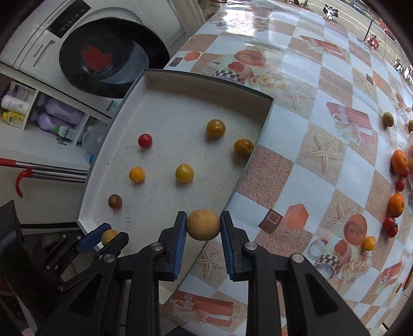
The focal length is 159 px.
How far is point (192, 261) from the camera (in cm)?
18.1
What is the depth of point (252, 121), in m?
0.182
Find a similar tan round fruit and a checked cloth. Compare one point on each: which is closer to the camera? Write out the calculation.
Similar tan round fruit: at (203, 225), depth ≈ 10.8 cm
Checked cloth: at (322, 160), depth ≈ 15.4 cm
Compare the depths: 10.8 < 15.4
Answer: similar tan round fruit
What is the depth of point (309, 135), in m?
0.162
